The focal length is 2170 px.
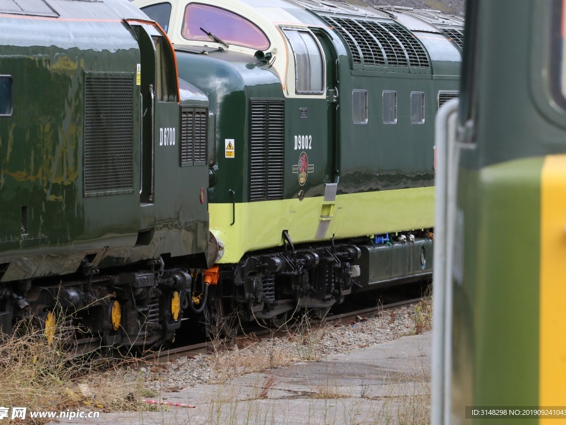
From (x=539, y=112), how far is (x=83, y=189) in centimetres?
1274

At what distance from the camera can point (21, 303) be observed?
17.7 meters

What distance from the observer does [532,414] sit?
546 cm

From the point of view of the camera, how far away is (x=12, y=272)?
55.9 feet

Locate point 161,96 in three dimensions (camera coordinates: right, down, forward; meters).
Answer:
(-1.16, -1.12, 20.91)

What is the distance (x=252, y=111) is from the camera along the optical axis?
24595 millimetres

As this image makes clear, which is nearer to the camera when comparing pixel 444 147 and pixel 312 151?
pixel 444 147

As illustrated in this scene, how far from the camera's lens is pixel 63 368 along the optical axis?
56.8 ft

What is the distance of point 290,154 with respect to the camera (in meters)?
25.7

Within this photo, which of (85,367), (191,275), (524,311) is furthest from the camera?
(191,275)

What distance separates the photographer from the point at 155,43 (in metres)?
20.4

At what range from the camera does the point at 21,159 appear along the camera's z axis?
16755 mm

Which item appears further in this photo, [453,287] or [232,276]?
[232,276]

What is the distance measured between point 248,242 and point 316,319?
14.8 feet

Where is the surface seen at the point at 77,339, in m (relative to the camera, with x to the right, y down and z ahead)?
(-1.83, 1.13, 19.33)

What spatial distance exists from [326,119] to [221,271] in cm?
344

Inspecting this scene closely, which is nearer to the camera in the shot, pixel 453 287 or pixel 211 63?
pixel 453 287

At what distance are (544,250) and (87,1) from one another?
13.9 m

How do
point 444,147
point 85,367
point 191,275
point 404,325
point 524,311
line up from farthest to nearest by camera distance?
point 404,325 > point 191,275 > point 85,367 > point 444,147 > point 524,311

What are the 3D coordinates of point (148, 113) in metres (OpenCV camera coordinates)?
(-1.25, -0.92, 20.21)

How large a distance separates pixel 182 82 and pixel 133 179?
4.27 m

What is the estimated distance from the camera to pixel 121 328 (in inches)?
812

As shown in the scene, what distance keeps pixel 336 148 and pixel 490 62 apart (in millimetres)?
21555
